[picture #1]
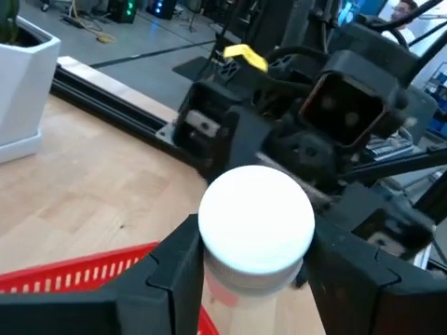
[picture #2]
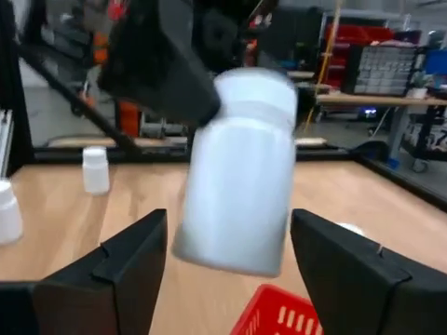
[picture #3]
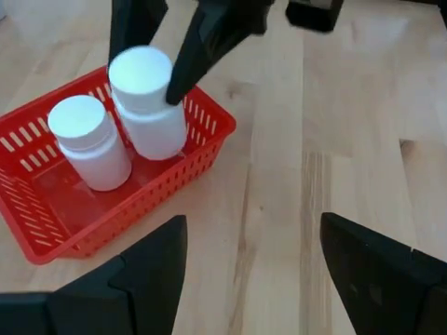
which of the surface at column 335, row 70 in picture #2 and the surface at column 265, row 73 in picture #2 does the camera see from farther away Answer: The surface at column 335, row 70 in picture #2.
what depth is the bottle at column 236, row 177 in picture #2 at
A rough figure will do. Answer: 106 mm.
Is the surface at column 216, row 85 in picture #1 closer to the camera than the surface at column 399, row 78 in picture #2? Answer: Yes.
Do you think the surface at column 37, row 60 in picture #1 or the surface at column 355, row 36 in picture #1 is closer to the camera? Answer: The surface at column 355, row 36 in picture #1.
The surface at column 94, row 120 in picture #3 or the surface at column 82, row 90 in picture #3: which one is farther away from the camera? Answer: The surface at column 82, row 90 in picture #3.
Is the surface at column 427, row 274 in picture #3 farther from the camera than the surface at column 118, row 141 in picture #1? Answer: No.
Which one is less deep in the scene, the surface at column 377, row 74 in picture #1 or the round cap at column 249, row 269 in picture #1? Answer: The round cap at column 249, row 269 in picture #1.
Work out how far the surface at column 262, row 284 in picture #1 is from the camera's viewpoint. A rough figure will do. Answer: 88 mm.
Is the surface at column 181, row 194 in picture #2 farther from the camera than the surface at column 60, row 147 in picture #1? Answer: Yes.
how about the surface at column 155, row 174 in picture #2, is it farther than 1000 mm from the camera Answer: No.
